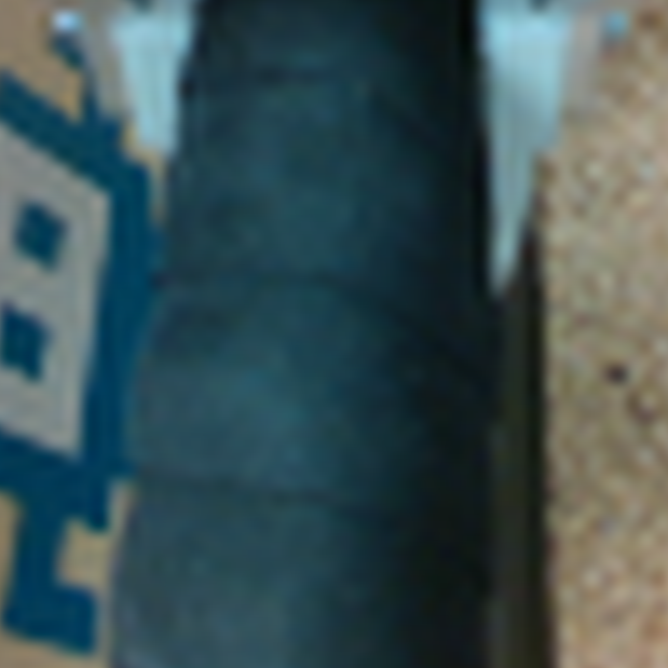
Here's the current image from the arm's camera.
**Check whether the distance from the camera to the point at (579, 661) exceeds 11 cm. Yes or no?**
yes

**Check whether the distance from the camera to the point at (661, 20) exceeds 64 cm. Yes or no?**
no

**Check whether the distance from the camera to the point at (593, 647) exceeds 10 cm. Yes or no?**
yes

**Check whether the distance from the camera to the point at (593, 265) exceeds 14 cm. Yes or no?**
yes

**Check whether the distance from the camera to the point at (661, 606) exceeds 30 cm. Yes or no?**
no

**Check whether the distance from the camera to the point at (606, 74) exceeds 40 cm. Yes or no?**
no

